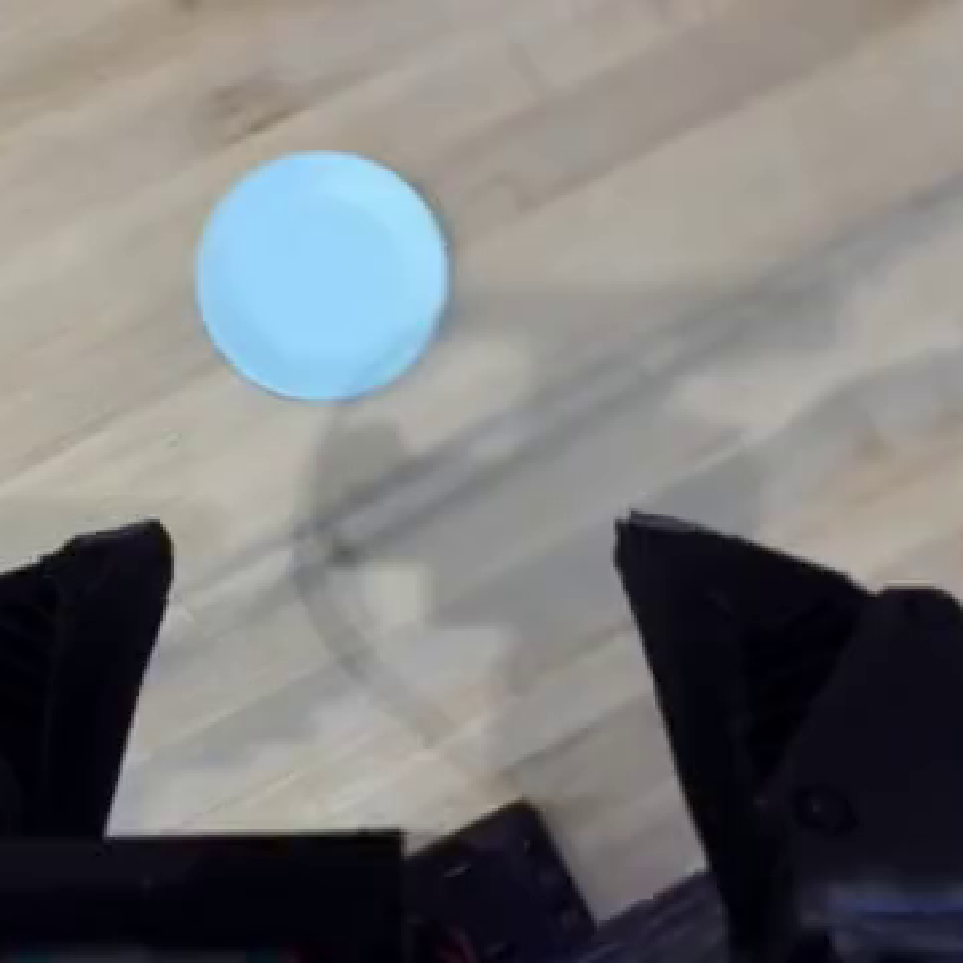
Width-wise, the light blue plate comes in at 115 millimetres.
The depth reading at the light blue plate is 451 millimetres.
